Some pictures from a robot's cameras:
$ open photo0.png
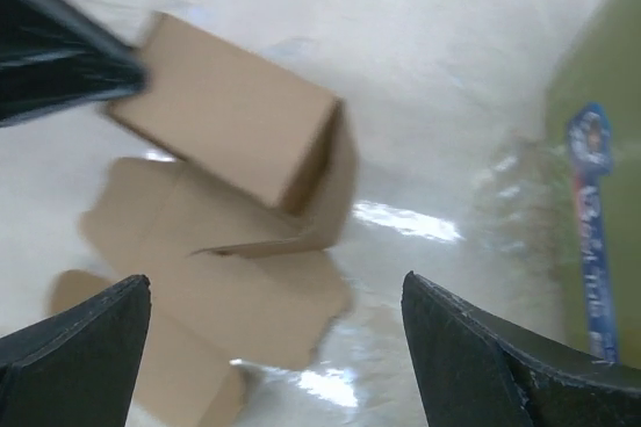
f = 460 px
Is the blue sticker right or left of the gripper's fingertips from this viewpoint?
Right
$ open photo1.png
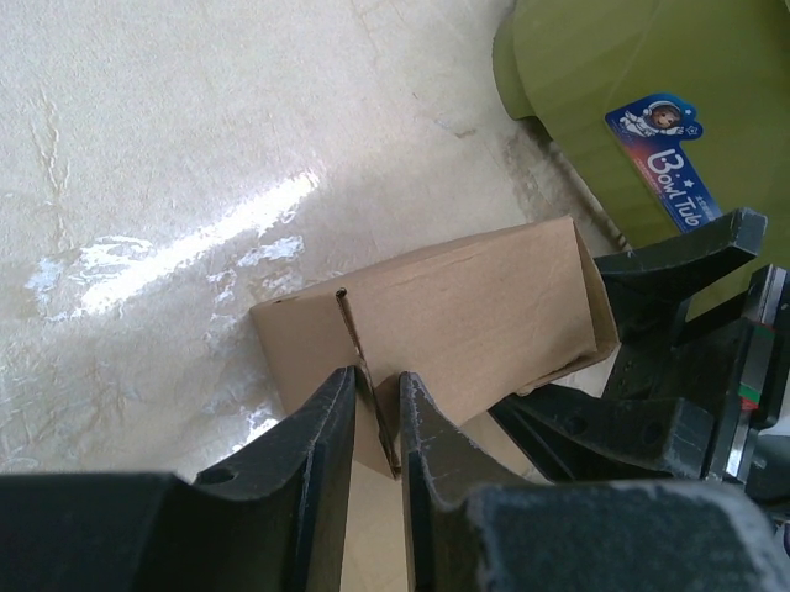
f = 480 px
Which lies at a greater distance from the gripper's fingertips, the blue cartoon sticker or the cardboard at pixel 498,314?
The blue cartoon sticker
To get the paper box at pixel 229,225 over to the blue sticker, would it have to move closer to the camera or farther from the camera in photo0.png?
Closer
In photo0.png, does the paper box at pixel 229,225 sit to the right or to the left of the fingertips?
Left
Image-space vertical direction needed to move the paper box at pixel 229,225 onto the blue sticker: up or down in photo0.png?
Up
